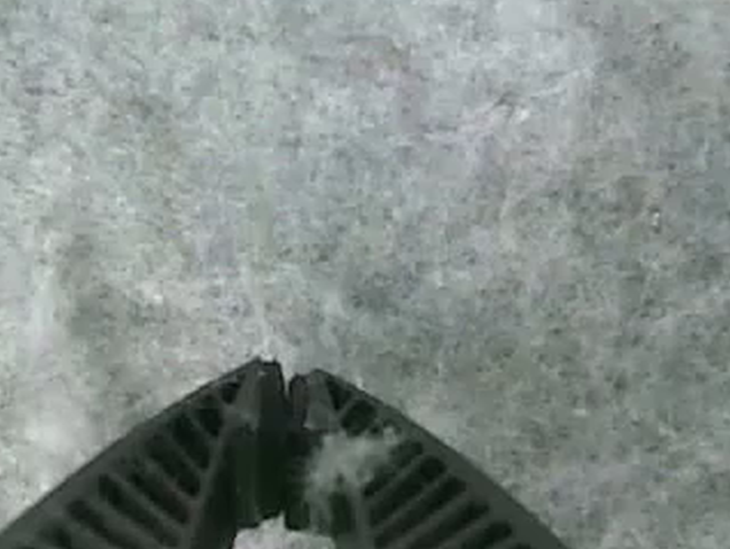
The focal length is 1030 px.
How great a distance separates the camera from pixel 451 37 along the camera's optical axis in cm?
14.5

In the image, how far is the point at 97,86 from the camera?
0.15m

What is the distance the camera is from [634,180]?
143 millimetres

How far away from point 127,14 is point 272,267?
0.04 meters

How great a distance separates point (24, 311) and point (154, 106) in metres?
0.03

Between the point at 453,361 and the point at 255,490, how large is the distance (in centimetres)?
3.6

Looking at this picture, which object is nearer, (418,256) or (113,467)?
(113,467)

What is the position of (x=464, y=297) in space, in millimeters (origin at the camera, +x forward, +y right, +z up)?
(142, 14, -3)

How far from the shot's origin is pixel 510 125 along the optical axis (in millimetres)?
144

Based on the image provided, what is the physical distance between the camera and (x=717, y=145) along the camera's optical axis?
14.3cm

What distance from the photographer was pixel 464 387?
140 mm

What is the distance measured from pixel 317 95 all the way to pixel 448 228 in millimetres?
26

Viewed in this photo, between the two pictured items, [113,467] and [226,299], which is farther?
[226,299]

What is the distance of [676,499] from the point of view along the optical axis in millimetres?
138

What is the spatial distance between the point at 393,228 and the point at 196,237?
27mm

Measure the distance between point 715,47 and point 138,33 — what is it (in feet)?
0.27

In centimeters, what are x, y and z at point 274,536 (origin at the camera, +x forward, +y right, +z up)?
(13.9, -1.2, -3.5)

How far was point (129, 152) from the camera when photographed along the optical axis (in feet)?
0.47

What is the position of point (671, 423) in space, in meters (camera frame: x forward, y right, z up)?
(0.139, 0.041, -0.020)

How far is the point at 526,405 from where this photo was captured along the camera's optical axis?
0.14m
